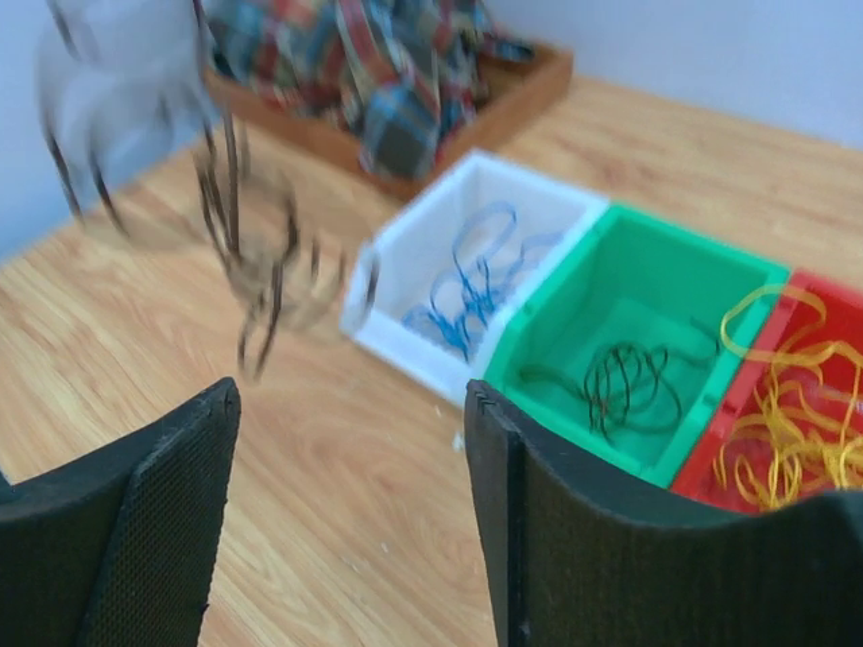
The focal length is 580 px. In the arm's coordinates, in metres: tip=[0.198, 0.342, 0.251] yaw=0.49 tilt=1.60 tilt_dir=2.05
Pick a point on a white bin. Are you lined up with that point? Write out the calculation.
White bin: at (526, 214)
Where the gripper would land, going straight down: (415, 637)
Offset right in the image ~ 0.107 m
Offset up in the image ~ 0.292 m
Image right, in the arm's axes = (cos(yaw), sin(yaw)) = (cos(0.49), sin(0.49)) = (0.882, 0.471)
Image up, in the arm's axes = (-sin(yaw), cos(yaw)) = (-0.471, 0.882)
Move = offset right * image right + offset up * image up = 0.107 * (0.882, 0.471) + 0.292 * (-0.471, 0.882) = (-0.043, 0.308) m
Target = tip + move = (0.198, 0.342) + (-0.043, 0.308) = (0.155, 0.650) m
Length of the move = sqrt((-0.043)**2 + 0.308**2) = 0.311 m
Lined up (within 0.02 m)? 0.311 >= 0.02, so no
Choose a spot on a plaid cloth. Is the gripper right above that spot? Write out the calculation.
Plaid cloth: at (363, 64)
Where the gripper would land, going straight down: (415, 637)
Offset right in the image ~ -0.018 m
Offset up in the image ~ 0.420 m
Image right, in the arm's axes = (cos(yaw), sin(yaw)) = (cos(0.49), sin(0.49)) = (0.882, 0.471)
Image up, in the arm's axes = (-sin(yaw), cos(yaw)) = (-0.471, 0.882)
Move = offset right * image right + offset up * image up = -0.018 * (0.882, 0.471) + 0.420 * (-0.471, 0.882) = (-0.214, 0.362) m
Target = tip + move = (0.198, 0.342) + (-0.214, 0.362) = (-0.016, 0.704) m
Length of the move = sqrt((-0.214)**2 + 0.362**2) = 0.421 m
Lined up (within 0.02 m)? 0.421 >= 0.02, so no
